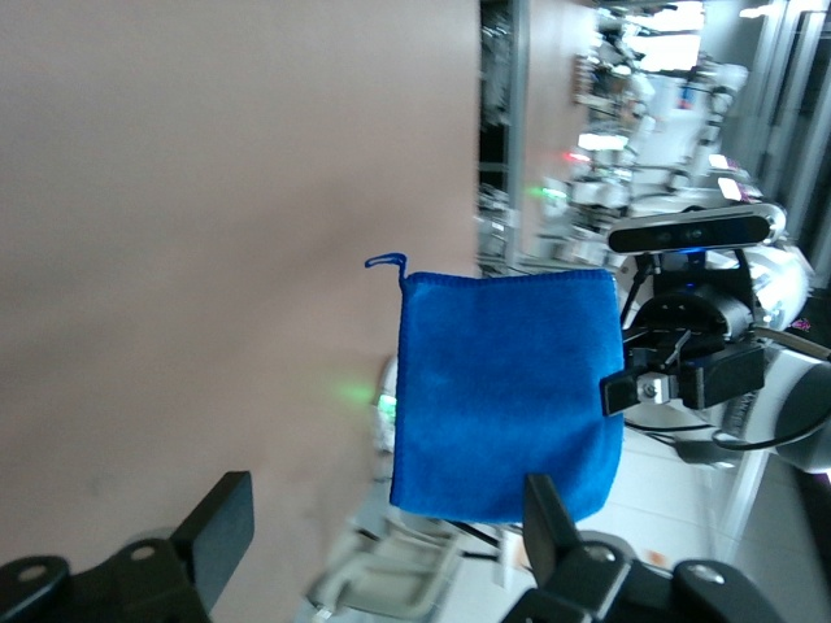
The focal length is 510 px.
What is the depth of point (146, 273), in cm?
54.3
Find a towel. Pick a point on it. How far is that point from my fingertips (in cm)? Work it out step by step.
Where the fingertips would meet: at (387, 507), depth ≈ 16.4 cm
Towel: at (507, 357), depth ≈ 27.9 cm
Ahead = object depth - fingertip depth = 27.9 - 16.4 = 11.5 cm
Right of the fingertips ≈ 5.9 cm
Down from the fingertips ≈ -4.0 cm
Distance = sqrt(ahead^2 + right^2 + down^2) = sqrt(11.5^2 + 5.9^2 + (-4.0)^2) = 13.5 cm
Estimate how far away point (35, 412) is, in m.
0.46
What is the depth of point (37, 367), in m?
0.45
